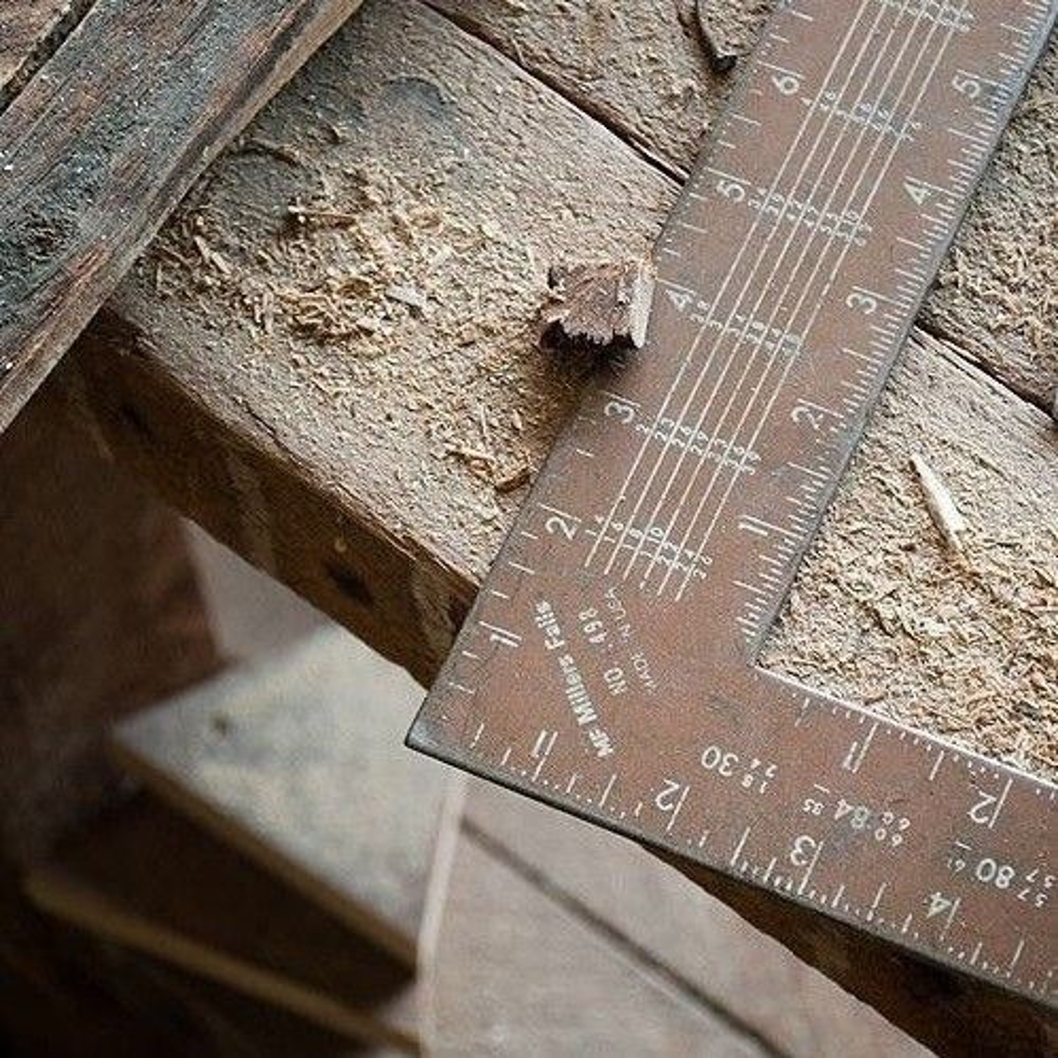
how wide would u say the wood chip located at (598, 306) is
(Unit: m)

0.022m

